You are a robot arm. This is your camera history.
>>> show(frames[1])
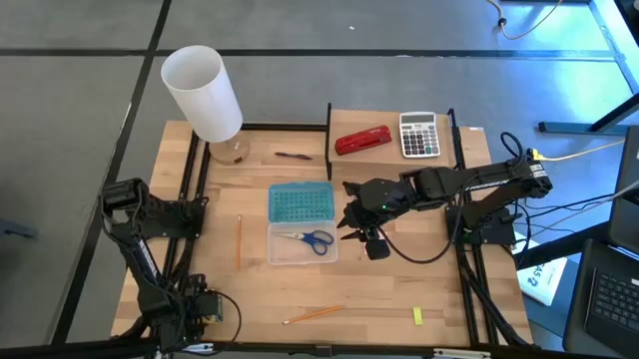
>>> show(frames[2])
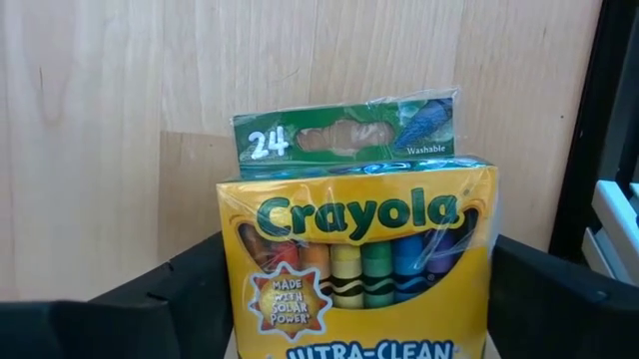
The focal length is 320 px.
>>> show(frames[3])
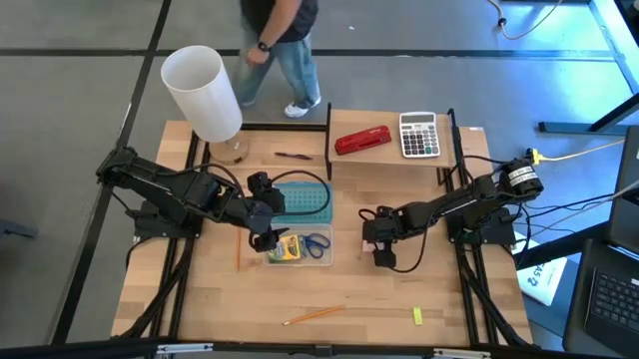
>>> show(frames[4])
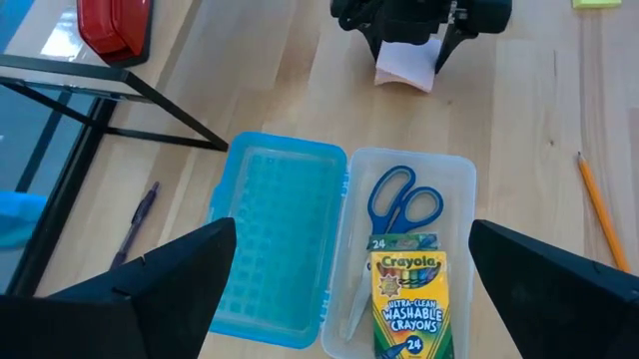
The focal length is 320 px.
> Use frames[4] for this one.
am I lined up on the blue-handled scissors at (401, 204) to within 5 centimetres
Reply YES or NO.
NO
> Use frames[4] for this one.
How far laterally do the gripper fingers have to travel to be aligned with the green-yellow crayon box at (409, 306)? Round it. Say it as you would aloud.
right seven centimetres
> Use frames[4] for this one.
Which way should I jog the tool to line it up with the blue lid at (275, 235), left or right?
left
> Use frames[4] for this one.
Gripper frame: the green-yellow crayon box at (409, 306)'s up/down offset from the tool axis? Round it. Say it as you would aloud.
down fifteen centimetres
